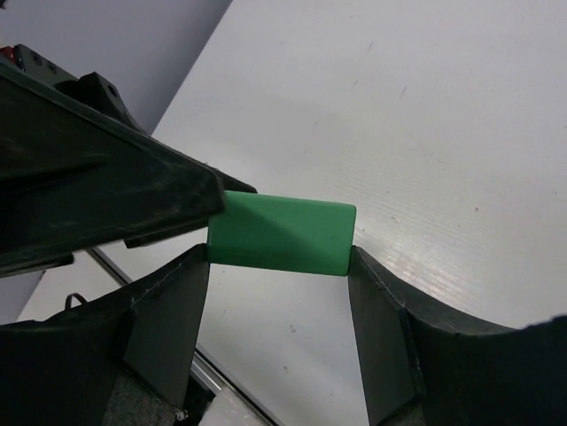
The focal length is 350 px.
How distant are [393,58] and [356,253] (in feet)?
1.201

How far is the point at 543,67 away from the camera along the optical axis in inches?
13.54

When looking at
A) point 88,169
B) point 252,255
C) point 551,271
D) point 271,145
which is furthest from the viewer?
point 271,145

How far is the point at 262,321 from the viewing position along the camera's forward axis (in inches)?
15.46

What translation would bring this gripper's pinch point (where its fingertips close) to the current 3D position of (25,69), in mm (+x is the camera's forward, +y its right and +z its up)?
(3, -112, 81)

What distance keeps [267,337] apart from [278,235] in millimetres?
278

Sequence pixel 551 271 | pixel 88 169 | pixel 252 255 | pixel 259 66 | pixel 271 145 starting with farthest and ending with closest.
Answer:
1. pixel 259 66
2. pixel 271 145
3. pixel 551 271
4. pixel 252 255
5. pixel 88 169

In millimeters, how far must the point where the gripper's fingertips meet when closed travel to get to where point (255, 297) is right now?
272

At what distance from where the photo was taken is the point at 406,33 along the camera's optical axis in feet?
1.397

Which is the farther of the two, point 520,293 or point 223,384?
point 223,384

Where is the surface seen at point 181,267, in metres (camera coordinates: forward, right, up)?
(0.115, -0.036, -0.019)

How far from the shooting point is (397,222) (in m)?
0.361

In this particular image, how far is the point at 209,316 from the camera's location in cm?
42.6

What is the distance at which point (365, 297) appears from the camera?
0.369 ft

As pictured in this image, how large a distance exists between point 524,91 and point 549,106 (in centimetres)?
2.8

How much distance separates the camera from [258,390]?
0.371 meters

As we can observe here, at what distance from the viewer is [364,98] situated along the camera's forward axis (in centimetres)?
42.4

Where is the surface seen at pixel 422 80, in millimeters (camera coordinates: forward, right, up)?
(397, 150, 149)

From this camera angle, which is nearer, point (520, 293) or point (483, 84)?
point (520, 293)

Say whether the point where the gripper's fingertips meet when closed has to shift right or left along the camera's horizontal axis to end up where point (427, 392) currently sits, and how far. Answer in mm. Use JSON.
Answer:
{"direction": "right", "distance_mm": 31}

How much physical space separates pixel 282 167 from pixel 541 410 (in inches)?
16.36

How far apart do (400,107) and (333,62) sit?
4.81 inches

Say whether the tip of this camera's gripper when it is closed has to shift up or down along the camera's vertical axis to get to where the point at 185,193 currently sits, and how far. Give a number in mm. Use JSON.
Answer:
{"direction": "up", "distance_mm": 24}

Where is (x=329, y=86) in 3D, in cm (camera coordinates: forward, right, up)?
(45.2, 4.9, 16.1)

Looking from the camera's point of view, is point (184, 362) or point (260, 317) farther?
point (260, 317)

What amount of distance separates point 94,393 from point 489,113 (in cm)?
39.9

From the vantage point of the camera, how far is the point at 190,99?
0.566m
